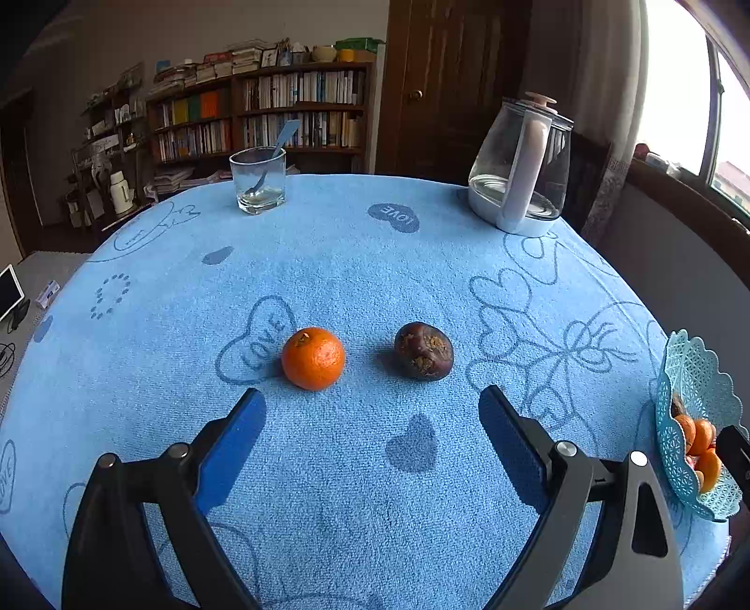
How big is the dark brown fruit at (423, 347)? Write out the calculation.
True size: about 3.7 cm
Edges: (423, 323), (423, 380)
Apparent size = 380 - 323 = 57 px
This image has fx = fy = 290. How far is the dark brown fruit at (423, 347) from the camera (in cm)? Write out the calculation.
Distance = focal length * true size / apparent size = 290 * 3.7 / 57 = 18.8 cm
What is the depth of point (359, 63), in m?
1.107
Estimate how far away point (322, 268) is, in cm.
25.7
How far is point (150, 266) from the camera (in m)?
0.240
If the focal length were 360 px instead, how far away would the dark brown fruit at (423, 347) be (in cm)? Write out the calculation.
Distance = focal length * true size / apparent size = 360 * 3.7 / 57 = 23.4 cm
